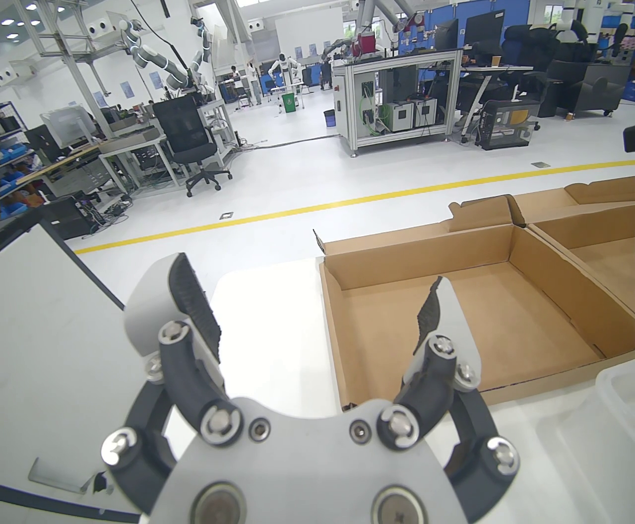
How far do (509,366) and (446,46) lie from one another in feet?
12.444

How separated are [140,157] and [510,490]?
15.133 ft

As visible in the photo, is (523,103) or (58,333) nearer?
(58,333)

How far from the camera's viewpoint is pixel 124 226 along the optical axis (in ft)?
8.499

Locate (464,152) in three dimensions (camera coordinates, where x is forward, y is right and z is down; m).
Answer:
(2.490, 1.680, -1.231)

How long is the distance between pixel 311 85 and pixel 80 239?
577.0 cm

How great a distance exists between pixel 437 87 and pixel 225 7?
4402 mm

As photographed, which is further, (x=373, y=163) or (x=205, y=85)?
(x=205, y=85)

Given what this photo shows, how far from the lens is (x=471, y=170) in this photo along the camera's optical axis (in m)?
2.148

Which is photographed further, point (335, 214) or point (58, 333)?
point (335, 214)

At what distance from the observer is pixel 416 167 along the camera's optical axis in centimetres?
237.5

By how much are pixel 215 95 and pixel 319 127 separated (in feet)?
5.878

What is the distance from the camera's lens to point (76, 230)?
8.566 feet

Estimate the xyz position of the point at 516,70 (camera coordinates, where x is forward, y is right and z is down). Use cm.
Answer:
(216.3, 210.5, -198.7)

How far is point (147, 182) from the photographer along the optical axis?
11.599ft

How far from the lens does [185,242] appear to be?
2.070 m

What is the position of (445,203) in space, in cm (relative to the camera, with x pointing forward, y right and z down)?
(182.8, 106.2, -48.8)

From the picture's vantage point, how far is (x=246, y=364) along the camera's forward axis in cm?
33.7

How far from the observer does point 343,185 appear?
92.38 inches

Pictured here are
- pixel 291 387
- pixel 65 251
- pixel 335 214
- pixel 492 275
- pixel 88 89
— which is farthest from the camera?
pixel 88 89

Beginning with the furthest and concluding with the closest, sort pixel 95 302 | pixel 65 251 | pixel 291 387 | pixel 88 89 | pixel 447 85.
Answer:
pixel 88 89 > pixel 447 85 > pixel 95 302 > pixel 65 251 > pixel 291 387

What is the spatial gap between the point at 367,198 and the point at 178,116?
236.5cm

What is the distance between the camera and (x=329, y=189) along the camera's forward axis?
2336 mm
